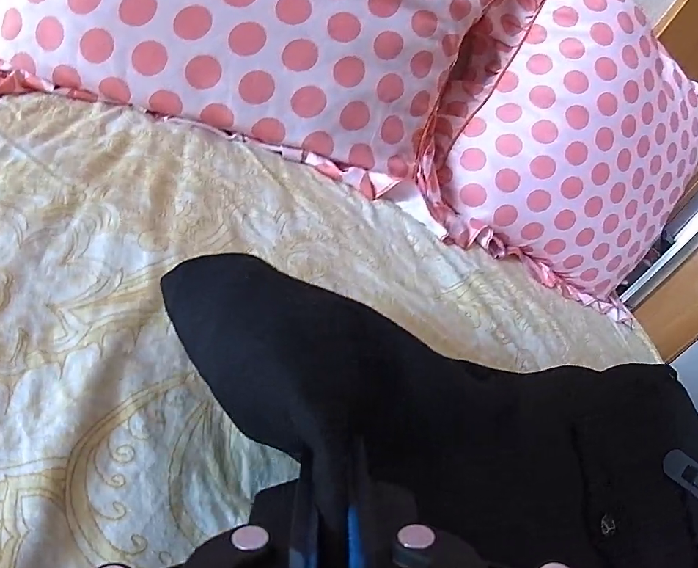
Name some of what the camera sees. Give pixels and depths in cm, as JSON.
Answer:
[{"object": "yellow patterned bedspread", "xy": [6, 373], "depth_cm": 13.6}]

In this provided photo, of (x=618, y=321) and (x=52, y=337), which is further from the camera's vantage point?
(x=618, y=321)

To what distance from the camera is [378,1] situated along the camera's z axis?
323mm

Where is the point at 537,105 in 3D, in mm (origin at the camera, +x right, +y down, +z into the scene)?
(200, -196, 428)

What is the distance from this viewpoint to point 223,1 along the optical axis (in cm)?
28.0

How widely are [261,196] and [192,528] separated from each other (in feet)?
0.761

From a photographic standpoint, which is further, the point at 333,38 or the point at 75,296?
the point at 333,38

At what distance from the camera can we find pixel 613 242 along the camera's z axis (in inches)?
20.08

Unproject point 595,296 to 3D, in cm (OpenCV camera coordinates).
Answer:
(36.0, 1.0, 58.8)

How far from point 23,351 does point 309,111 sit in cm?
28.2

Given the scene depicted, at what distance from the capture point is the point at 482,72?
0.460 meters

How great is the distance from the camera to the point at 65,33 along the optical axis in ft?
0.817

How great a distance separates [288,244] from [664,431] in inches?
11.20

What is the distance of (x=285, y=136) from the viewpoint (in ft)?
1.179

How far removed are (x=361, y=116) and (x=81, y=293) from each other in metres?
0.276

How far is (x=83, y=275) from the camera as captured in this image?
7.36 inches

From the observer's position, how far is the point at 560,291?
1.764 feet

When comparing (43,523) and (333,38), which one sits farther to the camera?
(333,38)
